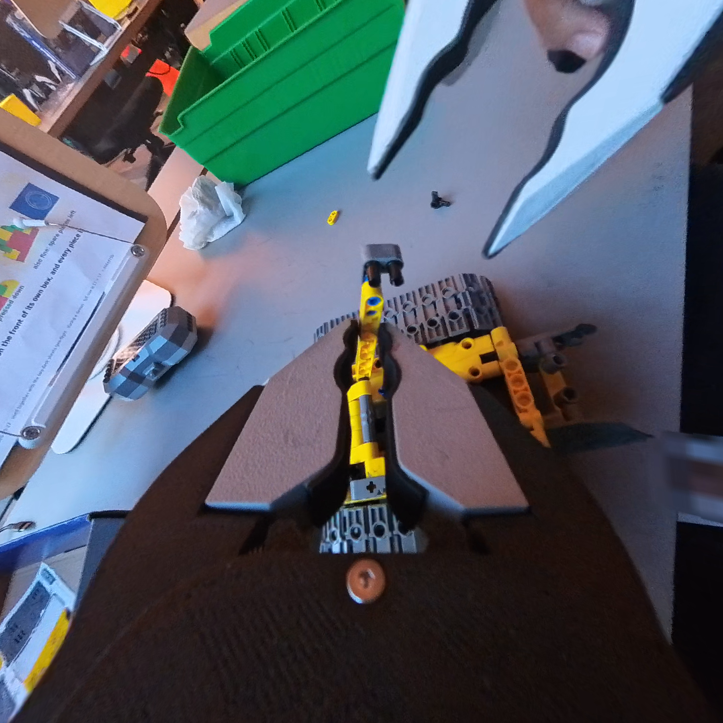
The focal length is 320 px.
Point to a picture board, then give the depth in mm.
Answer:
[46,282], 308 mm

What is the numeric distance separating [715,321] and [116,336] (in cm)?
59.4

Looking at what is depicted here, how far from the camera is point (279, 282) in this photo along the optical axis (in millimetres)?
333

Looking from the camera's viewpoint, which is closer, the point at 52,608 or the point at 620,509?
the point at 620,509

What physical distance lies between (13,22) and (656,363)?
2.271 meters

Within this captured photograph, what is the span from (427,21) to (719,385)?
0.265 metres

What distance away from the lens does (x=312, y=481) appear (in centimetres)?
6.9

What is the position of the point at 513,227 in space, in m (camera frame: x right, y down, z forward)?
(0.059, -0.052, 0.123)

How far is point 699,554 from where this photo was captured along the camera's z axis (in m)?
0.184

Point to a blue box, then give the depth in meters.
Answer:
[25,595], 0.314 meters

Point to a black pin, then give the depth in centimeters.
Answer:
(439,199), 26.8 centimeters

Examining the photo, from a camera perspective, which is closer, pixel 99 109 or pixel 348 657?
pixel 348 657

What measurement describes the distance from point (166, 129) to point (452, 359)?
0.436 m

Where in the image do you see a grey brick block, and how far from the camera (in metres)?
(151, 359), 0.323 metres

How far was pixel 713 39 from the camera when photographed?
0.085 m

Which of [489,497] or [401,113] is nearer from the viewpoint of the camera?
[489,497]

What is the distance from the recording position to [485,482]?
0.225 ft

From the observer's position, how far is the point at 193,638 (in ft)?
0.149

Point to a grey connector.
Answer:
(380,253)

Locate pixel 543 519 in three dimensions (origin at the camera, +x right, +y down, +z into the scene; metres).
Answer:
(0.035, 0.030, 0.062)

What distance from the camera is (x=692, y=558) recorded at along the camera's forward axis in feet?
0.607

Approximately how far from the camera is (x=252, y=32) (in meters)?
0.439

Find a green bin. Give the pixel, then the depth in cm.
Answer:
(284, 73), 32.5 cm
